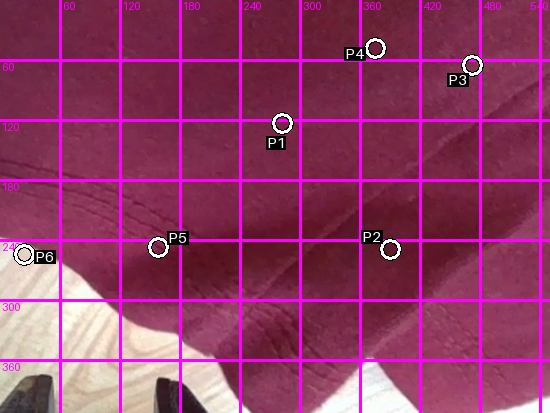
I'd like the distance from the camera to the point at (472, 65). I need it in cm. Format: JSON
{"result_cm": 12.5}
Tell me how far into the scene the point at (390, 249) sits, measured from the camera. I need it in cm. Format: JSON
{"result_cm": 15.0}
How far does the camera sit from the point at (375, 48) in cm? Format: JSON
{"result_cm": 12.4}
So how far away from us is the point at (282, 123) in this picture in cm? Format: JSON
{"result_cm": 13.8}
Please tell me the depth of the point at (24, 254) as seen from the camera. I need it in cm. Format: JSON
{"result_cm": 19.3}
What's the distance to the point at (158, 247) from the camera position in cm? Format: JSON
{"result_cm": 16.1}
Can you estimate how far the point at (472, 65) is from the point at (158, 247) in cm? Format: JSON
{"result_cm": 6.4}
